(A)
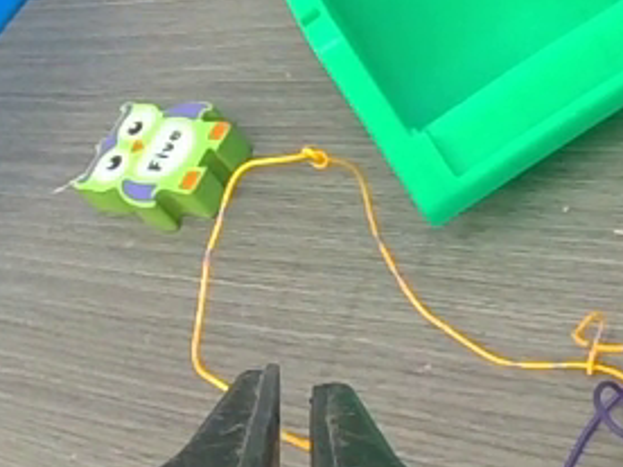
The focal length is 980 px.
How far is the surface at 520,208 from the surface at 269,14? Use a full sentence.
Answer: Between the surface at 520,208 and the surface at 269,14, the distance is 7.2 inches.
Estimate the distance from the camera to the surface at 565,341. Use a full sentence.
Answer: Relative to the camera, the surface at 565,341 sits at a depth of 11.8 inches.
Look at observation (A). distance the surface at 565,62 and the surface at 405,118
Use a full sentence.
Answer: As the crow flies, the surface at 565,62 to the surface at 405,118 is 3.4 inches.
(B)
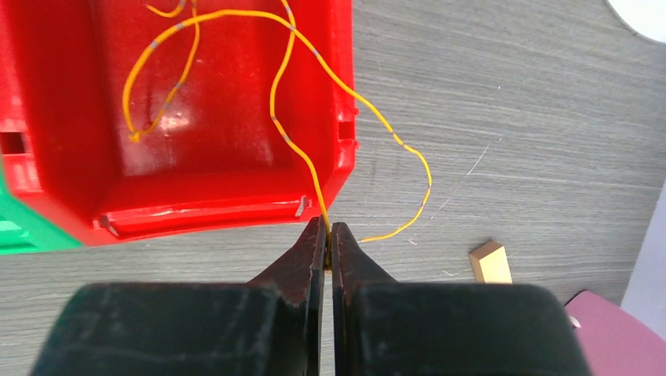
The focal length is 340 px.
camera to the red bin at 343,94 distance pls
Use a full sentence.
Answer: From the lens, the red bin at 343,94 is about 5.4 inches away.
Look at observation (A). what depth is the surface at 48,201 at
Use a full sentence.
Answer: The photo places the surface at 48,201 at a depth of 18.1 inches.
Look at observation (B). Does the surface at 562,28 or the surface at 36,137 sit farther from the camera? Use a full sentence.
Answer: Comparing how far the surface at 562,28 and the surface at 36,137 are from the camera, the farther is the surface at 562,28.
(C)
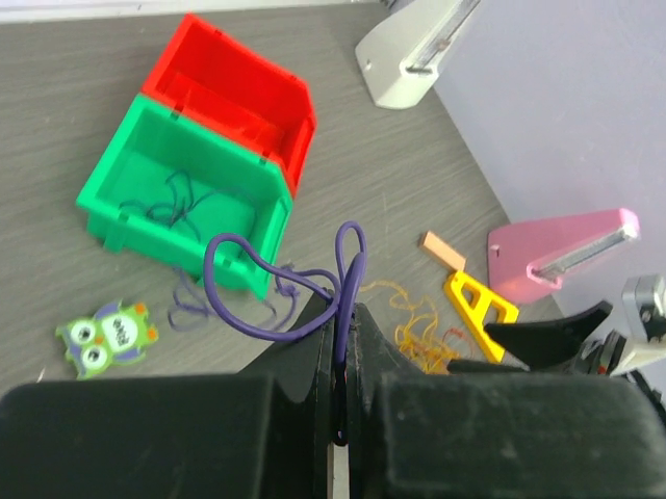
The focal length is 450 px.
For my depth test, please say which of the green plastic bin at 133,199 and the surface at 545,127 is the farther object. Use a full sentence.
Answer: Looking at the green plastic bin at 133,199 and the surface at 545,127, the one further back is the surface at 545,127.
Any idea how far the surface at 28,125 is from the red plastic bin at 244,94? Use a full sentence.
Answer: The vector from the surface at 28,125 to the red plastic bin at 244,94 has a length of 8.6 inches.
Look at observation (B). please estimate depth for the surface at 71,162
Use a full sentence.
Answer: The estimated depth of the surface at 71,162 from the camera is 5.2 inches.
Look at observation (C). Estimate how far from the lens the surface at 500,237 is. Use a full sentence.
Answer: The distance between the lens and the surface at 500,237 is 26.9 inches.
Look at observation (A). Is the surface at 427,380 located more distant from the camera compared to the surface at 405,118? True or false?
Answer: False
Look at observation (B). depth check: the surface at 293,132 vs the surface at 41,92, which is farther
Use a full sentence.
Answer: Checking the surface at 293,132 against the surface at 41,92, the farther from the camera turns out to be the surface at 293,132.
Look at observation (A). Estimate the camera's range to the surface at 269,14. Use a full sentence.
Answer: The surface at 269,14 has a depth from the camera of 18.3 inches.
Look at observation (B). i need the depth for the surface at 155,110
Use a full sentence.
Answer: The surface at 155,110 lies at roughly 7.3 inches from the camera.
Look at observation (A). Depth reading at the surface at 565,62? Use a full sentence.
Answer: The camera's distance to the surface at 565,62 comes out to 12.0 inches.
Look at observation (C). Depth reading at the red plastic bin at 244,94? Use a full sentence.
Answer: The distance between the lens and the red plastic bin at 244,94 is 20.8 inches.
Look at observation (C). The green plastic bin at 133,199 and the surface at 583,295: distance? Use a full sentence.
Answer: The straight-line distance between the green plastic bin at 133,199 and the surface at 583,295 is 28.2 inches.
